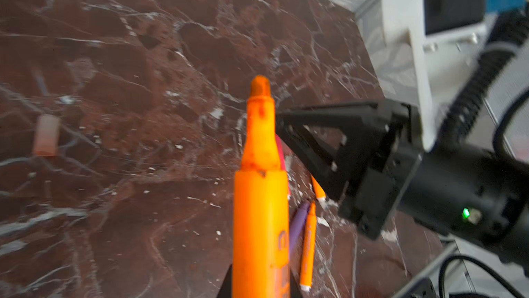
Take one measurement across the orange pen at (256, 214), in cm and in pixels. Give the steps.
Physical size ≈ 1.4 cm
Edges: (233, 214), (288, 214)
Apparent size = 288 - 233 = 55 px
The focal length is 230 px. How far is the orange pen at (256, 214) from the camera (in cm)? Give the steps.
Distance from the camera = focal length × physical size / apparent size = 230 × 1.4 / 55 = 5.9 cm
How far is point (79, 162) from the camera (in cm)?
23.8
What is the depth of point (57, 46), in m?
0.26
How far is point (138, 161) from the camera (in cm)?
26.8
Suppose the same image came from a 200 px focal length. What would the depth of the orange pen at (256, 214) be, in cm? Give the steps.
Distance from the camera = focal length × physical size / apparent size = 200 × 1.4 / 55 = 5.1 cm
